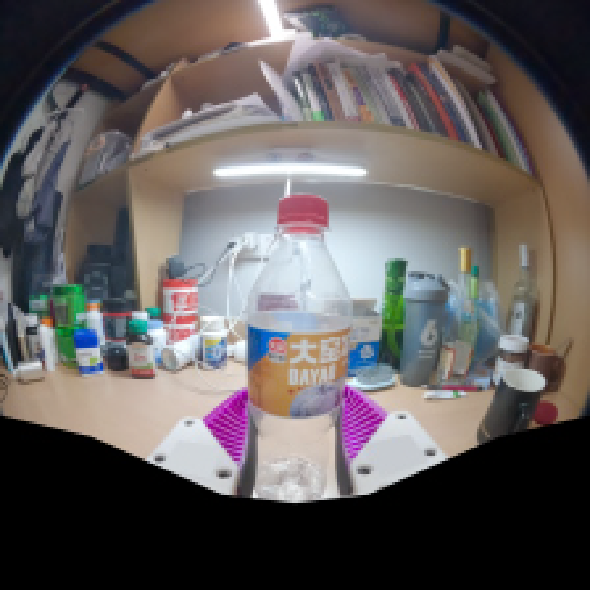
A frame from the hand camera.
farther from camera (the spot at (x=459, y=167) vs the spot at (x=238, y=212)) ... The spot at (x=238, y=212).
the spot at (x=338, y=217) camera distance ... 685mm.
the spot at (x=175, y=346) distance from viewpoint ... 432mm.
measured depth of the spot at (x=409, y=409) ... 316mm.
the spot at (x=412, y=375) depth estimate ... 397mm.
measured distance the spot at (x=175, y=346) to the spot at (x=338, y=217) ... 581mm.
viewer distance to the spot at (x=251, y=275) ... 723mm.
